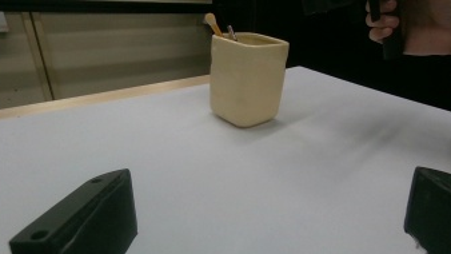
**Let's figure out how wide the cream square cup is.**
Around 9.8 cm, I'd say.

**distance from camera to the cream square cup?**
Maybe 34.9 cm.

